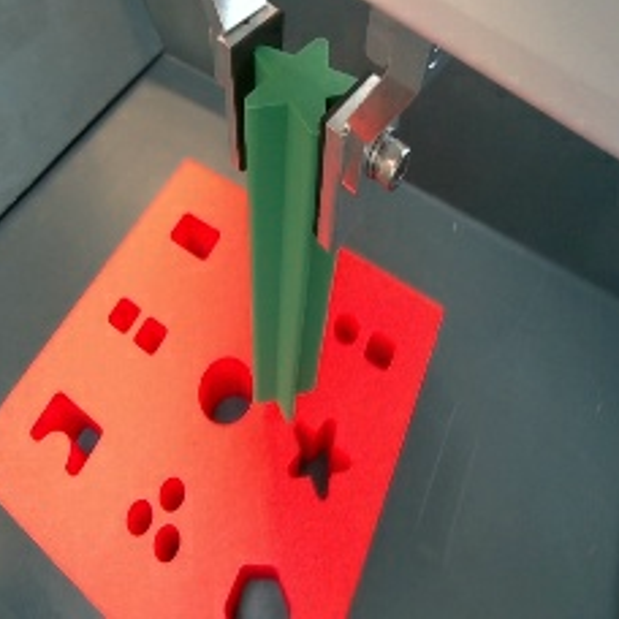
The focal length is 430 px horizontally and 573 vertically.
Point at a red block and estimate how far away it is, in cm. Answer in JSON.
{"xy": [134, 452], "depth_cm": 25.6}
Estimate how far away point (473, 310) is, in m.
0.35
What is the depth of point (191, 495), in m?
0.24
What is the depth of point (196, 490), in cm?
24.6
